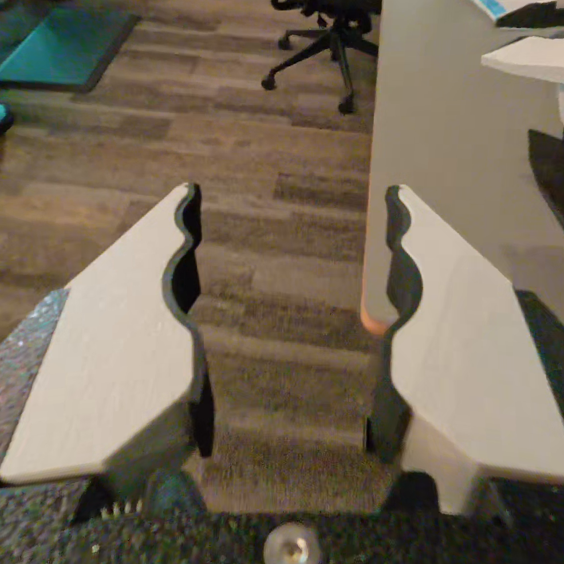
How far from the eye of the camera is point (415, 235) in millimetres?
108

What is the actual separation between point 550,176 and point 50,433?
79.7 cm

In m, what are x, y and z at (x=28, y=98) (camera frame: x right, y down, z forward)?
(-1.134, -0.835, 2.034)

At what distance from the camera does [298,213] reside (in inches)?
64.21

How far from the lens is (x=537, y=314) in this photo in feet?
0.29

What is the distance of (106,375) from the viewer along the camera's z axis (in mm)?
78

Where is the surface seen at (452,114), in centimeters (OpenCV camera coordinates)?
(31.9, -31.5, 82.4)

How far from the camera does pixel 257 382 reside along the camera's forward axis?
4.185 ft

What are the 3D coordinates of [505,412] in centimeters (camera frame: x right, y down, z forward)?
(3.4, 1.9, 7.1)

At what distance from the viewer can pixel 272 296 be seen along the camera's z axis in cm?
142.8

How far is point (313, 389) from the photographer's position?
1262 mm

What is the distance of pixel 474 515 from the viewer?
0.07 metres

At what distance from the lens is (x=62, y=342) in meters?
0.08
